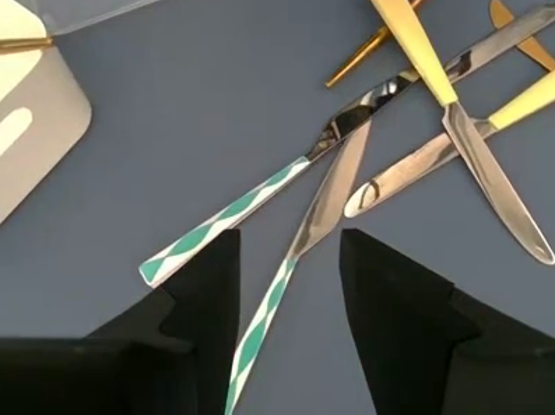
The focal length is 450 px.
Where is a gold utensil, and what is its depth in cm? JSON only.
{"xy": [530, 46], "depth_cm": 29.9}
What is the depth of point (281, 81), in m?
0.31
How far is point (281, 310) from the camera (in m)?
0.25
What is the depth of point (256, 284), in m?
0.26
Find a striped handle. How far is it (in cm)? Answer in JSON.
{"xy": [260, 192], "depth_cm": 27.4}
